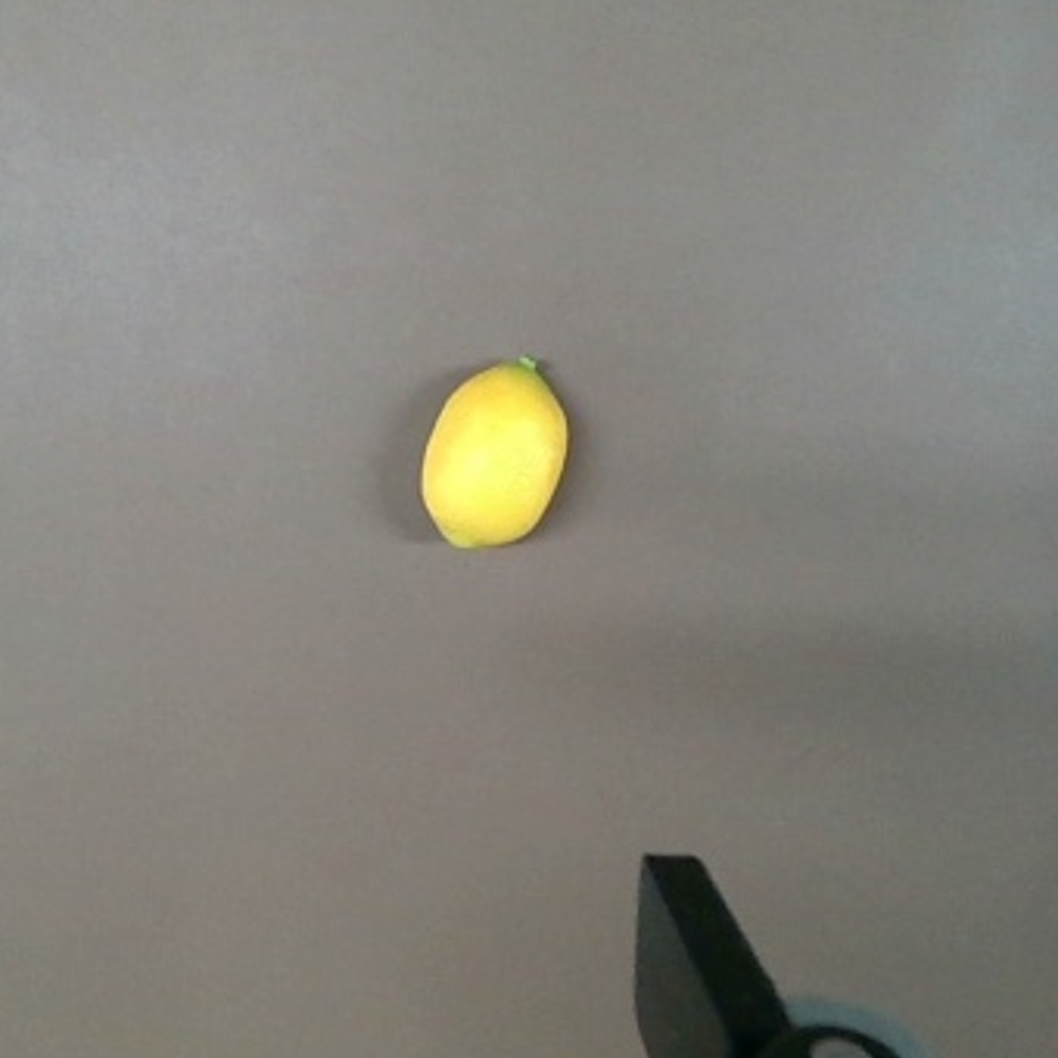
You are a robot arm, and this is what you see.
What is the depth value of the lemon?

About 54.2 centimetres.

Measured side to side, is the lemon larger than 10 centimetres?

No.

